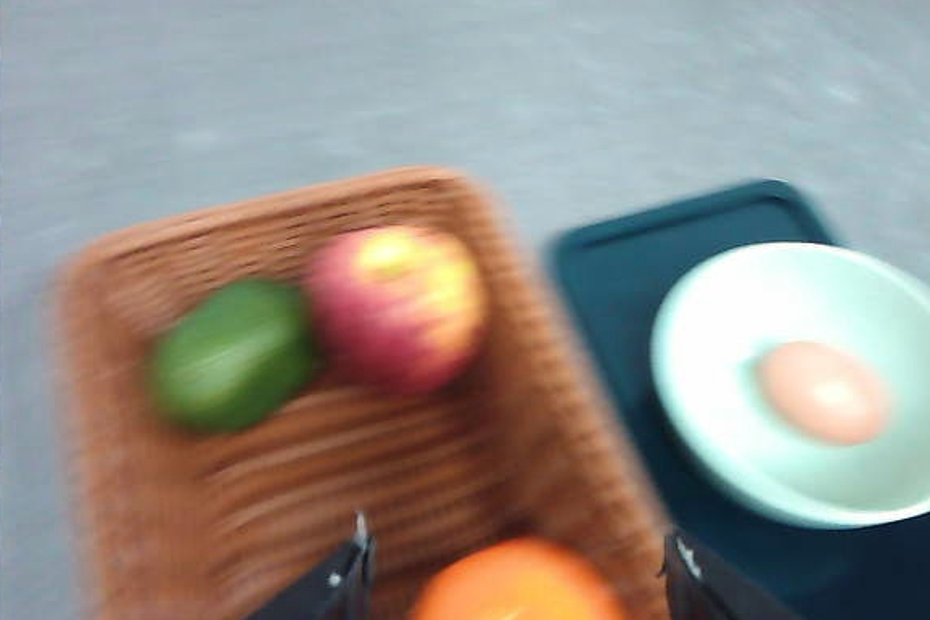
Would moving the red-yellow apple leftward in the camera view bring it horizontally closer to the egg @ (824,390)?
No.
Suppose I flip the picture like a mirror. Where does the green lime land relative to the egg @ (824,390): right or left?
Right.
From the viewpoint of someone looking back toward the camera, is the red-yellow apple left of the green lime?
Yes.
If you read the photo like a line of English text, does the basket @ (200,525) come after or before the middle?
Before.
